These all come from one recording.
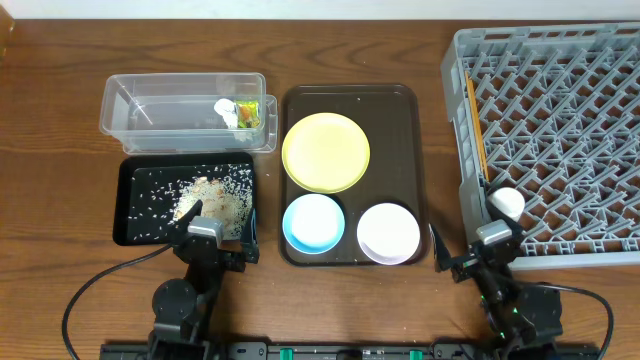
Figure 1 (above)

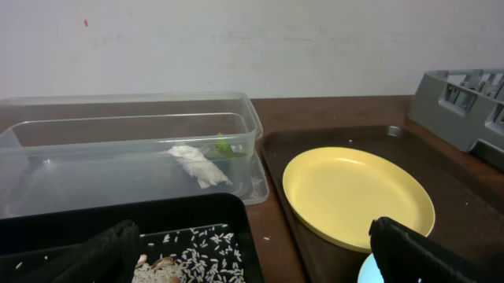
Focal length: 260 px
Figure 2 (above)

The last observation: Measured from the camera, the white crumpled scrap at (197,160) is 0.283 m away.
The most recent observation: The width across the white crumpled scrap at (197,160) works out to 0.029 m.
